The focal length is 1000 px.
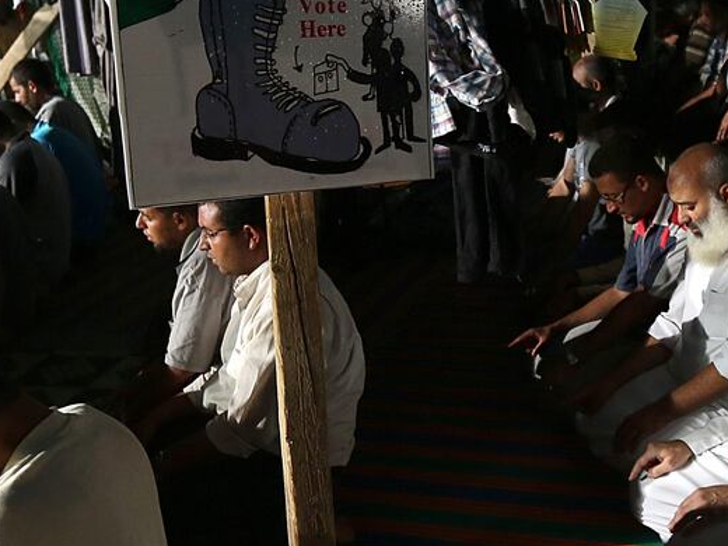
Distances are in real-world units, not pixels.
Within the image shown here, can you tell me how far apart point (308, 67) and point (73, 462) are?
981mm

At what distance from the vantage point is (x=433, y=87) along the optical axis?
149 inches

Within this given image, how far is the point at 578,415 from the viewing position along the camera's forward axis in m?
4.11

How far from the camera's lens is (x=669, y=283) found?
4185mm

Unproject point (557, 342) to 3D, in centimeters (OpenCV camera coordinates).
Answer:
(87, 31, 451)

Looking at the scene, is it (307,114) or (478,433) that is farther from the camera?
(478,433)

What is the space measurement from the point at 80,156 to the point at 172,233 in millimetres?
3133

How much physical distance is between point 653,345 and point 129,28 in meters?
2.61

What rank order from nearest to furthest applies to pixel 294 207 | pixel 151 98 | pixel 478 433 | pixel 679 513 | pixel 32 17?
pixel 151 98 → pixel 294 207 → pixel 679 513 → pixel 478 433 → pixel 32 17

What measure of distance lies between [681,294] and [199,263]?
1.90 meters

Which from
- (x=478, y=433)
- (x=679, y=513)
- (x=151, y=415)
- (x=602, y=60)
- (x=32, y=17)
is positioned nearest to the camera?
(x=679, y=513)

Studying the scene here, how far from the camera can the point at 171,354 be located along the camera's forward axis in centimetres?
363

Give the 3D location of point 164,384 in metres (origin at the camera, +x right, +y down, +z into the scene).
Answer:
(-0.75, 0.42, 3.77)

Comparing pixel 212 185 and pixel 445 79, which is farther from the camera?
pixel 445 79

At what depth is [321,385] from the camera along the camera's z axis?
2.55 m

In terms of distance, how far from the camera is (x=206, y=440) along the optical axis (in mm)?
3215

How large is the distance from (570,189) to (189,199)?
429 centimetres

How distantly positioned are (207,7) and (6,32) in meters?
7.63

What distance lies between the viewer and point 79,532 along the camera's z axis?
1.76m

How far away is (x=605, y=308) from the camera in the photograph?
443 centimetres

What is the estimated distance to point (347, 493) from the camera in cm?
383

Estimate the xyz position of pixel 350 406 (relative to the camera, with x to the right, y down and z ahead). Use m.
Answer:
(-0.04, 0.43, 3.24)

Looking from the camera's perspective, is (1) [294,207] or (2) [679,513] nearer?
(1) [294,207]
